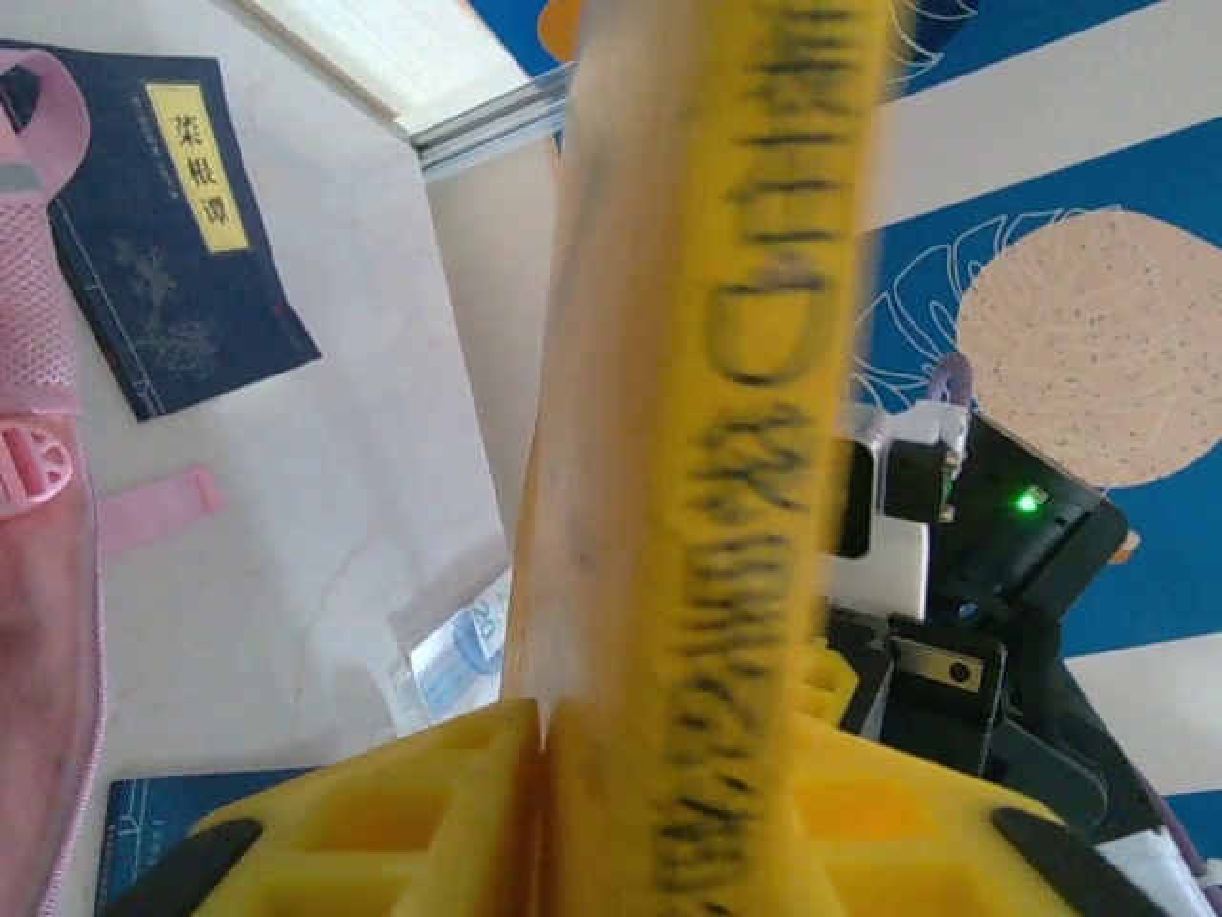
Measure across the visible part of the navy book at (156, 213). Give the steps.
Real size ≈ 18.4 cm
Edge pixels: (101, 53), (219, 392)
Size in pixels = √((219 − 101)² + (392 − 53)²) = 359 px
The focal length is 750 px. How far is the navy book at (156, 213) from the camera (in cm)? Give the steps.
Distance = focal length × real size / size in pixels = 750 × 18.4 / 359 = 38.4 cm
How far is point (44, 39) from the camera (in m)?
0.38
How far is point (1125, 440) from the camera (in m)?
0.64
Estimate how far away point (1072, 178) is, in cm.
65.2
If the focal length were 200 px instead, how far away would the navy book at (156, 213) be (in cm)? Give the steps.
Distance = focal length × real size / size in pixels = 200 × 18.4 / 359 = 10.3 cm
